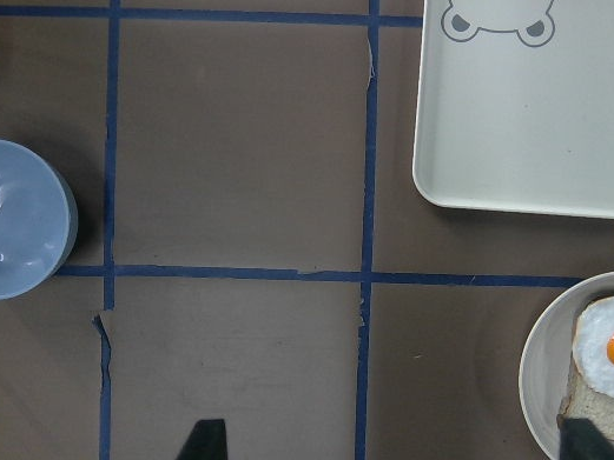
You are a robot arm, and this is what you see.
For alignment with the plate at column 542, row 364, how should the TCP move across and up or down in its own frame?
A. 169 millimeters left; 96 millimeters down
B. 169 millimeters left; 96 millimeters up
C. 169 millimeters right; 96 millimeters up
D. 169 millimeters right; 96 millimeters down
D
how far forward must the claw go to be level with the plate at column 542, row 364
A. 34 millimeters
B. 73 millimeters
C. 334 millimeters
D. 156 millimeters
C
